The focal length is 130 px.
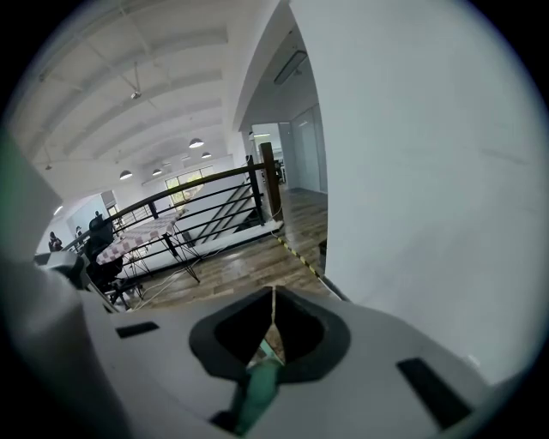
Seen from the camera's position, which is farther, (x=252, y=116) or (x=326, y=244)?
(x=252, y=116)

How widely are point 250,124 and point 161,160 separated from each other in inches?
167.88

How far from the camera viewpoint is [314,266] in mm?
1264

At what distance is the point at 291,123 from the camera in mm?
3811

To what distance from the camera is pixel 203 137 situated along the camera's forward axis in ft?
15.148

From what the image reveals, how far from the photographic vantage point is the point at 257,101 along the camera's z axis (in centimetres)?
286.4

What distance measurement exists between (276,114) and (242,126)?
3.814 feet

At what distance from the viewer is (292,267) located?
1.302m

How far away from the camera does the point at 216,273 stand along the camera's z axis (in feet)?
4.499

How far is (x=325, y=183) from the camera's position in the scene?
11.244 feet

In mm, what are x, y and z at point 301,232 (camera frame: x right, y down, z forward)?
(378, 171, 1885)

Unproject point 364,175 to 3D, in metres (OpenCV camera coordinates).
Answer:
(0.379, -0.196, 0.472)

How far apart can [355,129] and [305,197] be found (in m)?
3.020

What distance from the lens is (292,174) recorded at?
4.477 meters

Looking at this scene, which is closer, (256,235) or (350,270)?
(350,270)

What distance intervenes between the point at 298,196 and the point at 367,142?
10.596 ft

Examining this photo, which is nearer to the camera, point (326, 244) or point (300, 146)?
point (326, 244)

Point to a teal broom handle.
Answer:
(256, 387)
